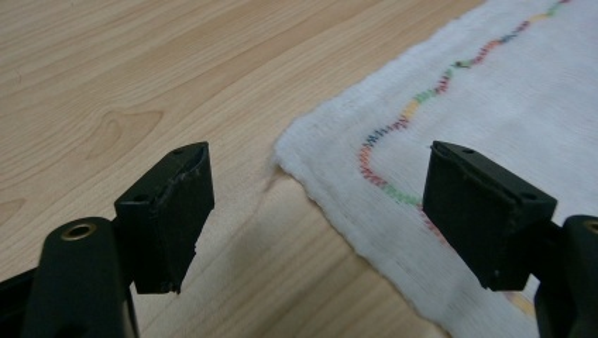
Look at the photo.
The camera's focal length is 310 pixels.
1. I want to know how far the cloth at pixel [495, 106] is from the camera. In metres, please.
The depth is 0.15 metres.
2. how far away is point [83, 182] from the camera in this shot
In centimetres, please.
About 13 centimetres from the camera.
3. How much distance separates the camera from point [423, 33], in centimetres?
Depth: 17 centimetres.
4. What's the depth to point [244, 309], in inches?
I'd say 4 inches.
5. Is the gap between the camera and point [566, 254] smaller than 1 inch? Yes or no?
no
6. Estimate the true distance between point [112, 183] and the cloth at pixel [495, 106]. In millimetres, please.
About 180 millimetres.
